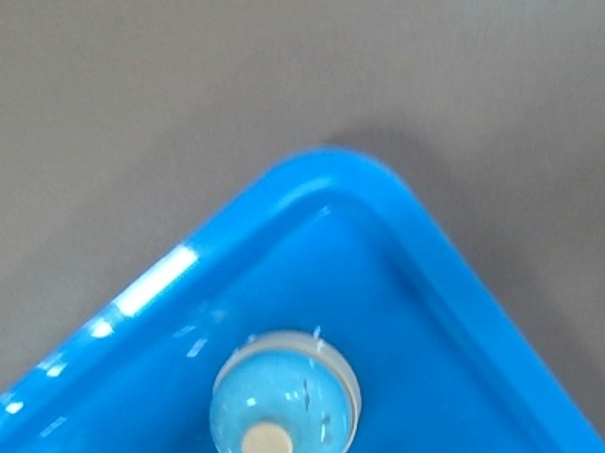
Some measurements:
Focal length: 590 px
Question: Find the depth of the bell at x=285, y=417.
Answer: That's 0.223 m.

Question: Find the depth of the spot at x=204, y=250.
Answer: That's 0.225 m.

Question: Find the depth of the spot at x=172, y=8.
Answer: That's 0.249 m.

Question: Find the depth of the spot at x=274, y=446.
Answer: That's 0.220 m.

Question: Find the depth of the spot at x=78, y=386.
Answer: That's 0.260 m.

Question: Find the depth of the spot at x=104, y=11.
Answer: That's 0.255 m.

